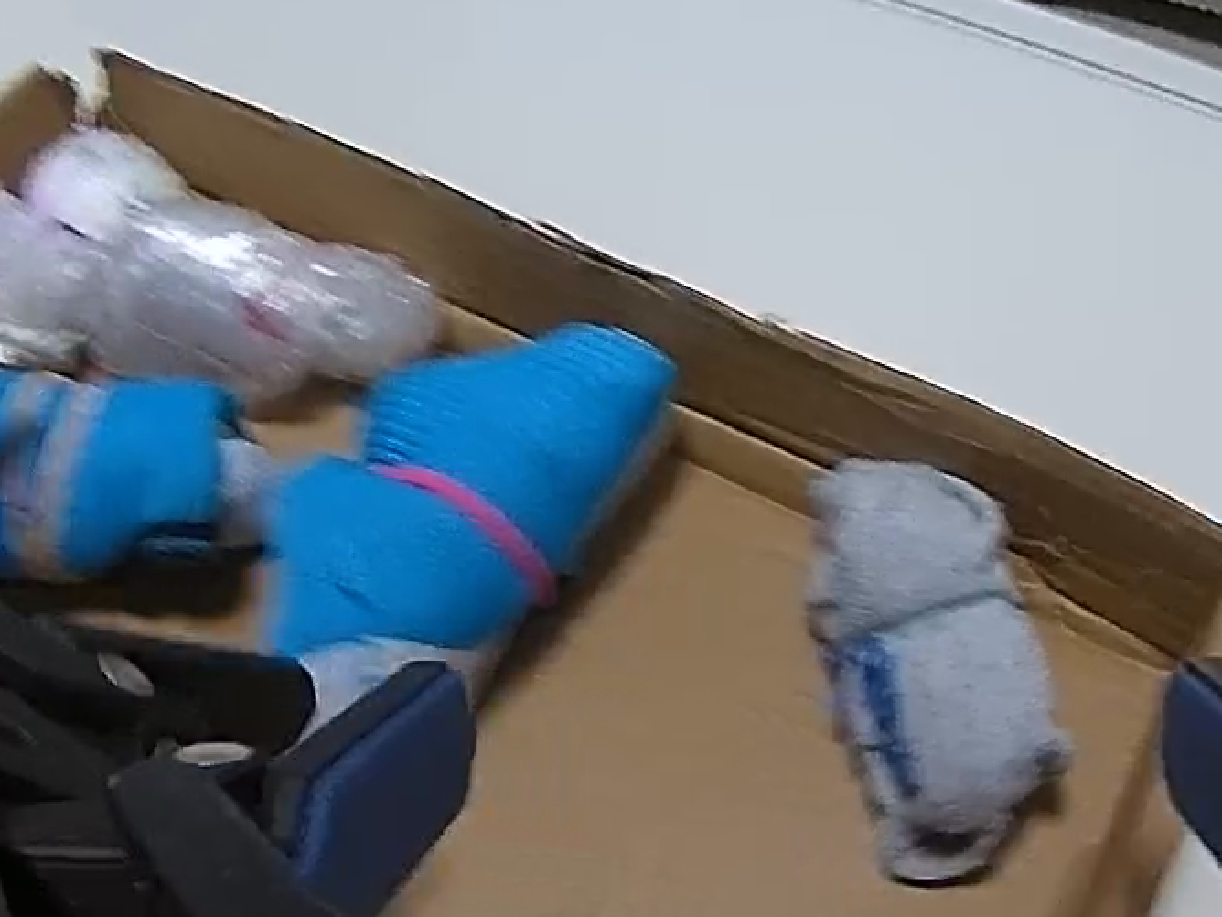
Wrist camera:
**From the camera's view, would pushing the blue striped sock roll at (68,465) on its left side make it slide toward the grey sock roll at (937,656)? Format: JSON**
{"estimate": "yes"}

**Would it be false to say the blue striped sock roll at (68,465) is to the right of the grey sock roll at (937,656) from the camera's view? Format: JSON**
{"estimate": "yes"}

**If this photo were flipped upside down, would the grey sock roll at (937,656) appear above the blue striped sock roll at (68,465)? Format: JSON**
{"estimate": "yes"}

